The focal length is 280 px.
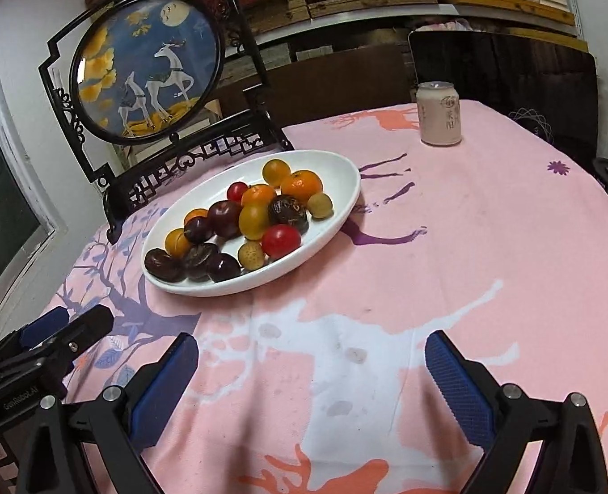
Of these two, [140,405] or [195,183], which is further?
[195,183]

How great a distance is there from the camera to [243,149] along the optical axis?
0.508 meters

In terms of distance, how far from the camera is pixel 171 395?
0.082 metres

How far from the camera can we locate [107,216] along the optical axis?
1.454 ft

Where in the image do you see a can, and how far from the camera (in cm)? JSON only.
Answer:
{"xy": [441, 114], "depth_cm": 31.4}

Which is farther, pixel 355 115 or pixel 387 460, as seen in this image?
pixel 355 115

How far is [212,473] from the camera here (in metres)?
0.119

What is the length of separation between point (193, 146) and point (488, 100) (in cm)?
234.6

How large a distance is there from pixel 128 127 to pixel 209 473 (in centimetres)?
53.6

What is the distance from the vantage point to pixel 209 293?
0.668ft

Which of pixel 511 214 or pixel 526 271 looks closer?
pixel 526 271

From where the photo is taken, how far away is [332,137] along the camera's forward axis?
476 millimetres

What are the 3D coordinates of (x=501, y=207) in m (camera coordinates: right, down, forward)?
(0.192, -0.041, 0.216)

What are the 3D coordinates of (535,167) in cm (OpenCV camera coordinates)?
(28.4, -10.2, 23.8)

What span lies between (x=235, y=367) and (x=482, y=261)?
0.203 metres

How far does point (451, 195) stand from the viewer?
0.826ft

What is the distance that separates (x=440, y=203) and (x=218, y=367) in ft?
0.814

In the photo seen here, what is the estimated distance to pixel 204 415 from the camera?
15.4cm
